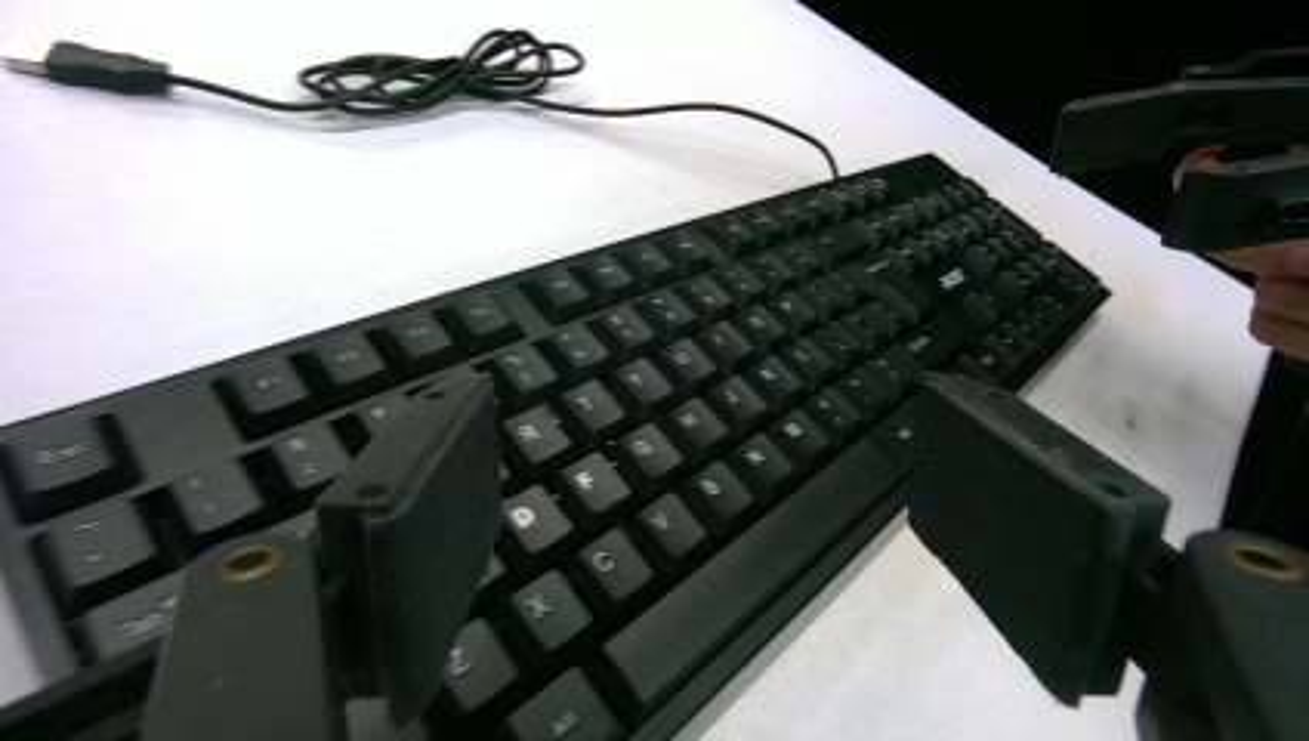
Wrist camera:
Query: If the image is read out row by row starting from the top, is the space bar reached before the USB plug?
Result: no
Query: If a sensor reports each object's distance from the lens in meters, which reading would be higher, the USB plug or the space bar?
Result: the USB plug
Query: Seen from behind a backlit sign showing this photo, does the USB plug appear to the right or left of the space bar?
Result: right
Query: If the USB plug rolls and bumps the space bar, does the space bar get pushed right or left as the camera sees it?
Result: right
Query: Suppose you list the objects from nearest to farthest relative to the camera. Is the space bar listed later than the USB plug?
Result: no
